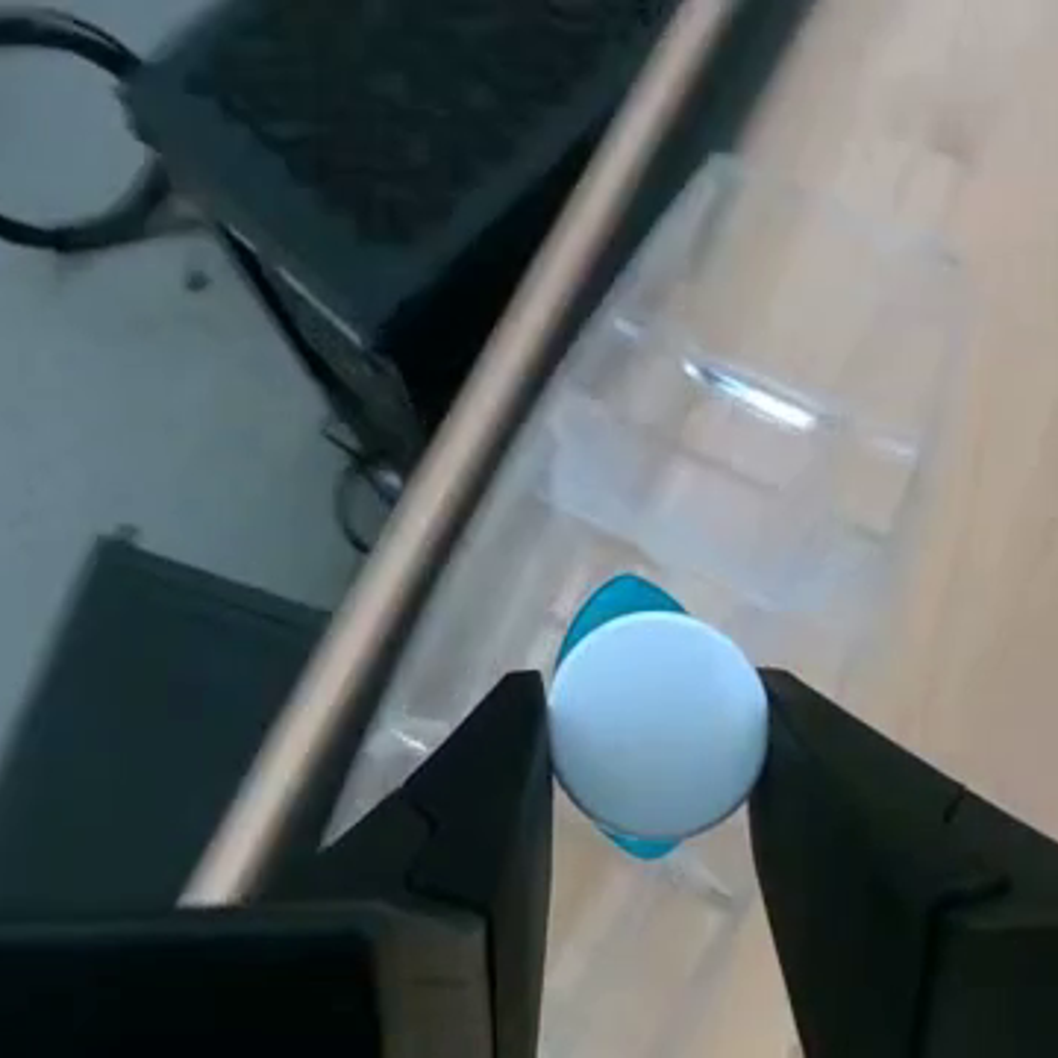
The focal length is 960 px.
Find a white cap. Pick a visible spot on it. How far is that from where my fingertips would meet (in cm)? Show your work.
Where the fingertips would meet: pixel (639, 704), depth ≈ 11.0 cm
White cap: pixel (656, 692), depth ≈ 9.2 cm
Forward = object depth - fingertip depth = 9.2 - 11.0 = -1.8 cm
Right of the fingertips ≈ 0.0 cm
Down from the fingertips ≈ -0.4 cm
Distance = √(forward² + right² + down²) = √((-1.8)² + 0.0² + (-0.4)²) = 1.8 cm
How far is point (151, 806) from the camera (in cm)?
55.1
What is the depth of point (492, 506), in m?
0.230
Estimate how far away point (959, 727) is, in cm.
23.4
